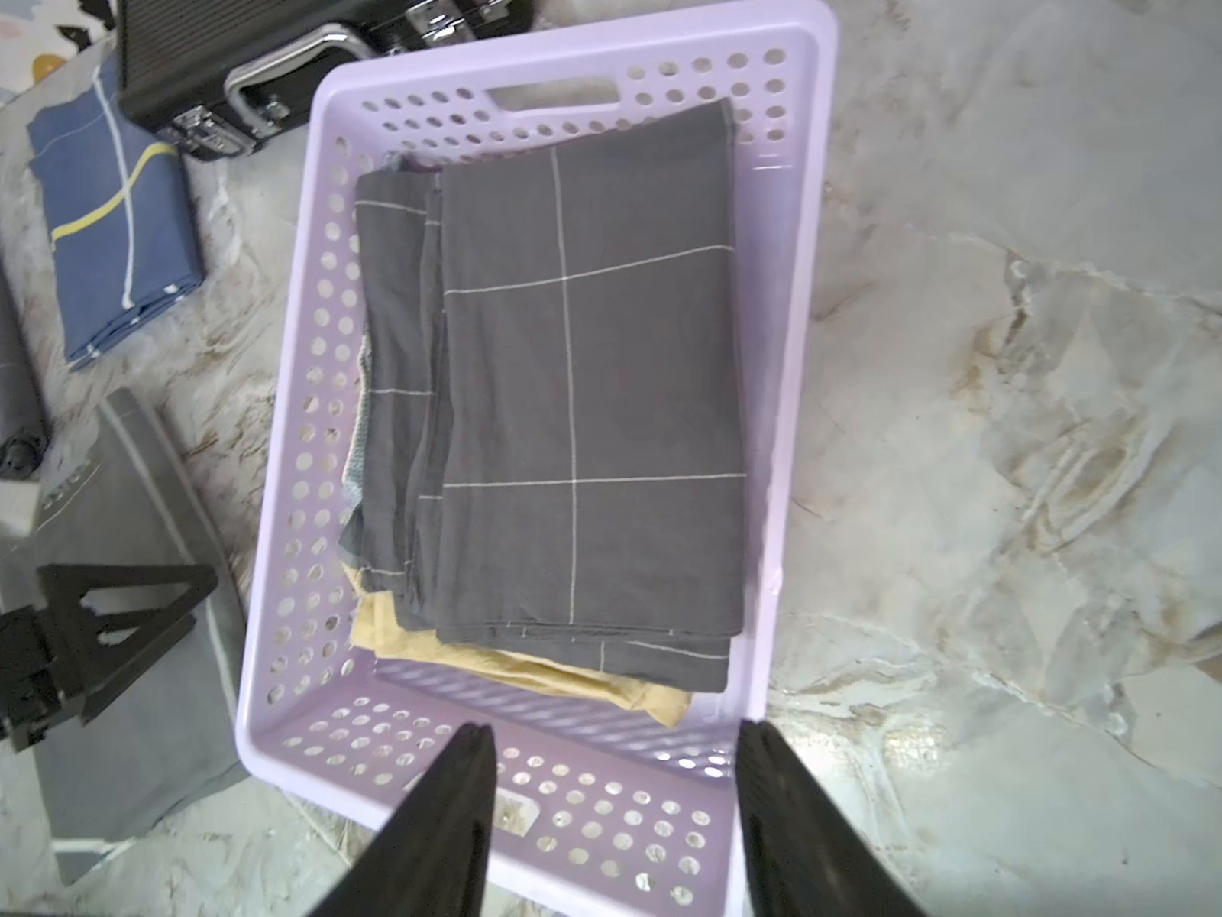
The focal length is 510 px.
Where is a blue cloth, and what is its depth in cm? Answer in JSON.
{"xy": [121, 227], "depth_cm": 42.8}
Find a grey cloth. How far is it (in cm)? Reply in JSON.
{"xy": [127, 769], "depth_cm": 38.0}
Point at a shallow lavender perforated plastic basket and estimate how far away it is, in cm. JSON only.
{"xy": [615, 797], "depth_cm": 25.0}
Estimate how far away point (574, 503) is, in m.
0.230
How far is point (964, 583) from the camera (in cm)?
23.7
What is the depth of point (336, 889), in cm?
6.0
